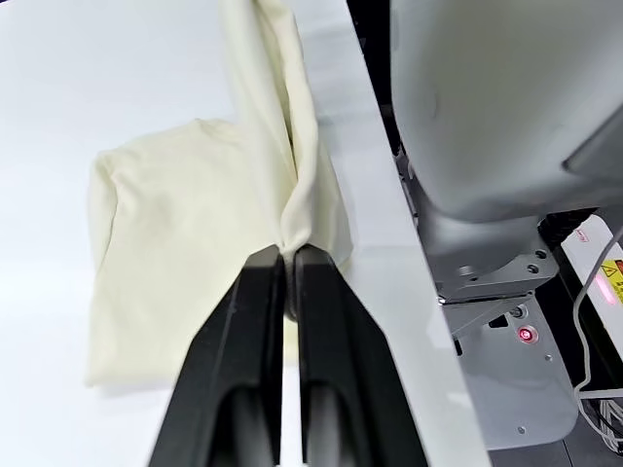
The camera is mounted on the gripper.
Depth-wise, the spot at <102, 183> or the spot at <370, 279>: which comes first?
spot at <370, 279>
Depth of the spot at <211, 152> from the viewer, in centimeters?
27
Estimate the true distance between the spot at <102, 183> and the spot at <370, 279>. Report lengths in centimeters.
24
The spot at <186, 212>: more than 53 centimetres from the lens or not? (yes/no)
No.
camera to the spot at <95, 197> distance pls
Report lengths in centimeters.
25
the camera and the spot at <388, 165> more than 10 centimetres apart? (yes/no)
Yes.
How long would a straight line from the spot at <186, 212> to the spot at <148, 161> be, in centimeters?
8
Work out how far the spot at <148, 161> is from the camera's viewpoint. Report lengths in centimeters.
27
